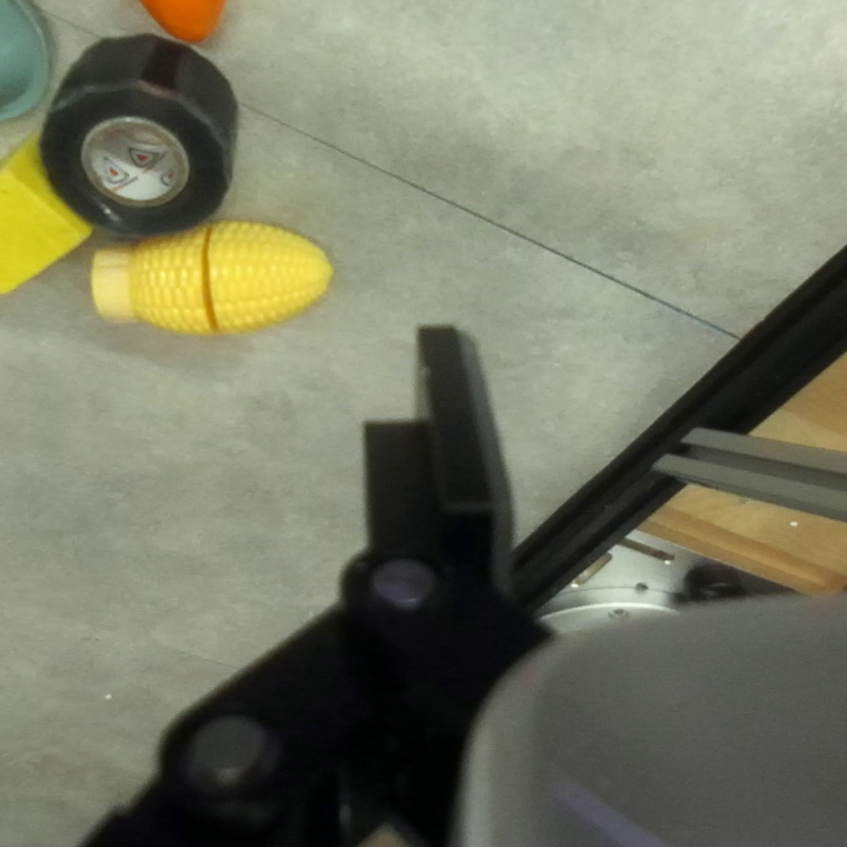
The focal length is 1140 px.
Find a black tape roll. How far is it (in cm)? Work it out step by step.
Pixel: (143, 115)
Edges: (50, 105), (231, 165)
Span in the image = √((231 − 50)² + (165 − 105)²) = 191 px
Actual span ≈ 5.4 cm
Depth = focal length × actual span ÷ span in the image = 1140 × 5.4 ÷ 191 = 32.2 cm
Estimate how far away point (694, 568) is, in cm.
50.4
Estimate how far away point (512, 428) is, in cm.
45.6
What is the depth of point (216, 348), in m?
0.43
